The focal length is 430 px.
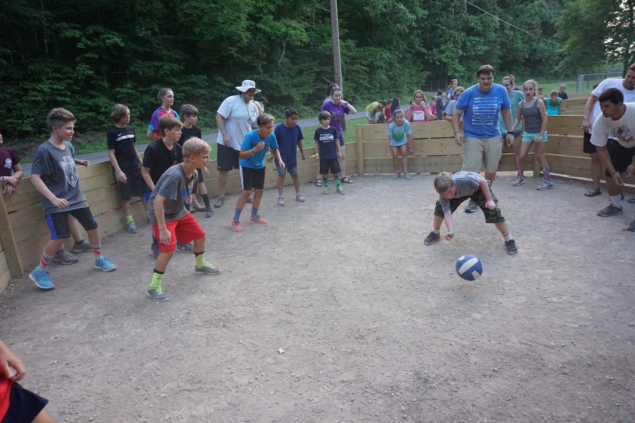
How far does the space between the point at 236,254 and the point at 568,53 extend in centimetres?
3902

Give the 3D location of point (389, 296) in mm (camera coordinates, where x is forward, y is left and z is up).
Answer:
(4242, -716, -840)

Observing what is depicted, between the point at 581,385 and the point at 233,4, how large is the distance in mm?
21623

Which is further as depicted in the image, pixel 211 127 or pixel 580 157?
pixel 211 127

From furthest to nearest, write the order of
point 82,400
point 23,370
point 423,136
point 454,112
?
point 423,136
point 454,112
point 82,400
point 23,370

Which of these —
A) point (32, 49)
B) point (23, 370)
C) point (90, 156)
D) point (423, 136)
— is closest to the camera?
point (23, 370)

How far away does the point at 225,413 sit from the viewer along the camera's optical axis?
276 cm

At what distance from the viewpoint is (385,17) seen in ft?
105

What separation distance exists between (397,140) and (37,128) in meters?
14.4

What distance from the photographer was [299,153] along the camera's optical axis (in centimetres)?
980

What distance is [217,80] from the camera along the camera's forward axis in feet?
71.2

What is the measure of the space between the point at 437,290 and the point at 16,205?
495 centimetres

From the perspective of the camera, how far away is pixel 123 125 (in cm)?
639

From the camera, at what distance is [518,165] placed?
838 cm

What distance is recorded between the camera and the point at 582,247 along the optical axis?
5.12m

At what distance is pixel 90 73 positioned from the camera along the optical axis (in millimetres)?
17672

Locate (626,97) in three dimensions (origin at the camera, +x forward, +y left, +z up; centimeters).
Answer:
(622, -449, 166)

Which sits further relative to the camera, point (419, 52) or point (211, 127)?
point (419, 52)

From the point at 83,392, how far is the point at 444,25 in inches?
1589

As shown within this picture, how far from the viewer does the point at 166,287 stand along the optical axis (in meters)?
4.69

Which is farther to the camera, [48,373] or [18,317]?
[18,317]

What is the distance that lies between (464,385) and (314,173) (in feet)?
24.2

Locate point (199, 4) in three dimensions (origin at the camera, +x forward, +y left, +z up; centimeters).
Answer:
(2016, 556, 973)
